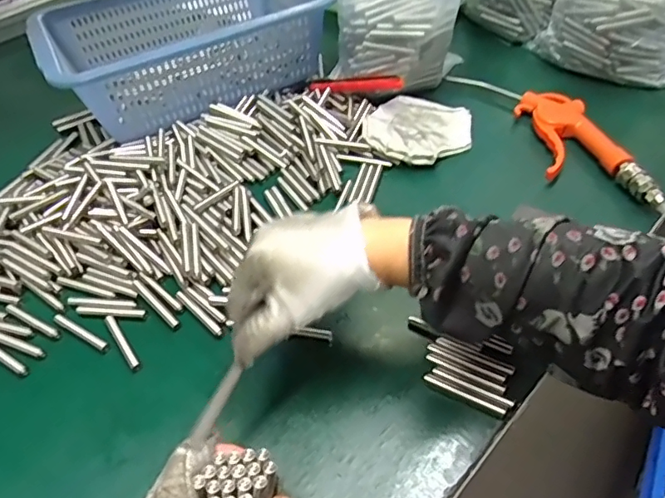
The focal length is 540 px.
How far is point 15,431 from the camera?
38.7 centimetres

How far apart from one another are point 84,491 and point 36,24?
510 millimetres

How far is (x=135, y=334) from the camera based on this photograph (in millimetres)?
431

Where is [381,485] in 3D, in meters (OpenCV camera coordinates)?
(0.031, 0.148, 0.335)

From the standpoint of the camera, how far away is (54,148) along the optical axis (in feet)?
2.008

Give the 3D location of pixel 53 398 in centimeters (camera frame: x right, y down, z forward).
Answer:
(-20.4, 11.0, 40.1)

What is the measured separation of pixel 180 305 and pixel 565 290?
0.296 metres

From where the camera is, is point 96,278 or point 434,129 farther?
point 434,129

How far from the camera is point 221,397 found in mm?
326

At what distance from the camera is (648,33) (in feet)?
1.886

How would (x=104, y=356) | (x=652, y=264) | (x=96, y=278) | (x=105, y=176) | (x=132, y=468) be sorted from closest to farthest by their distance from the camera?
1. (x=652, y=264)
2. (x=132, y=468)
3. (x=104, y=356)
4. (x=96, y=278)
5. (x=105, y=176)

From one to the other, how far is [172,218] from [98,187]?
0.086m

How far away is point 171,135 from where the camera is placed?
57.3 cm

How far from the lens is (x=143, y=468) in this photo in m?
0.359

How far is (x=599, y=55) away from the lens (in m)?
0.603

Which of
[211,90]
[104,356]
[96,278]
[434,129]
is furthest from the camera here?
[211,90]

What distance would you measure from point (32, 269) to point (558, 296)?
427mm

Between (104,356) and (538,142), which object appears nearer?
(104,356)

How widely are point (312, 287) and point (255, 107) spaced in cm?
33.7

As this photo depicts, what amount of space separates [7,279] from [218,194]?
0.193m

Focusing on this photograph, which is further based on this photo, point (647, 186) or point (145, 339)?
point (647, 186)

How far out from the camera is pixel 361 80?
59.2 cm

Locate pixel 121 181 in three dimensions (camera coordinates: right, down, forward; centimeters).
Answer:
(-20.2, -6.5, 52.2)
